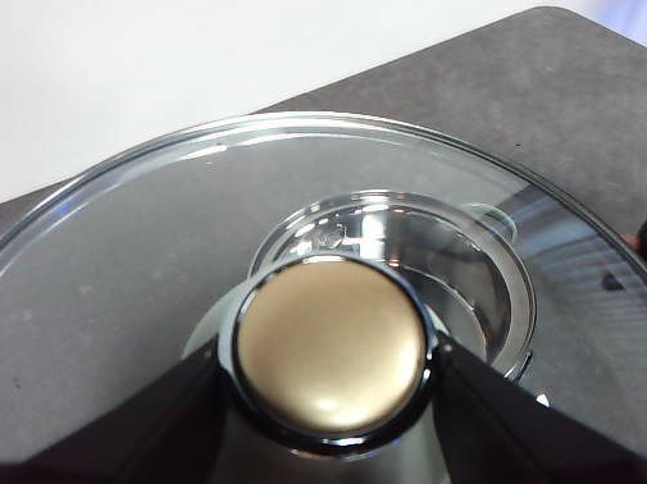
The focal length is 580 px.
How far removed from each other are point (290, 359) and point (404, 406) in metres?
0.02

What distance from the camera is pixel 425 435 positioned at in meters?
0.12

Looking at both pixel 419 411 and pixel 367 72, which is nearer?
pixel 419 411

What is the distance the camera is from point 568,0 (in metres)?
1.18

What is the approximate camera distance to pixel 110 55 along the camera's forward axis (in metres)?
0.72

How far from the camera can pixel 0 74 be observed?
659 millimetres

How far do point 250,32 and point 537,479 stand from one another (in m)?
0.82

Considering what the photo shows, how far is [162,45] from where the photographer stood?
2.464 feet

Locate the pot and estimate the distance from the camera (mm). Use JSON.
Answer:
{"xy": [422, 234], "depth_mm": 539}

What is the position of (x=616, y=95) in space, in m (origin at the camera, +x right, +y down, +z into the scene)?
(0.459, -0.230, 0.907)

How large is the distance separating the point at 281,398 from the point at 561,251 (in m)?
0.16

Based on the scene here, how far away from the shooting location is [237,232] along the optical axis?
2.235ft

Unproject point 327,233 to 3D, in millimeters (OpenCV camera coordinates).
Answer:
(3, -7, 507)

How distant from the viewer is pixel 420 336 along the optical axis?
11.0cm

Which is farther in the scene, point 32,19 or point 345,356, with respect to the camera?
point 32,19

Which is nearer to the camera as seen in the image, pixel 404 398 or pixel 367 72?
pixel 404 398

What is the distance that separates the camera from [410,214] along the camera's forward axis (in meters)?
0.53

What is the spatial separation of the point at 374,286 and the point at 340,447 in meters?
0.03

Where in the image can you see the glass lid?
(103, 273)
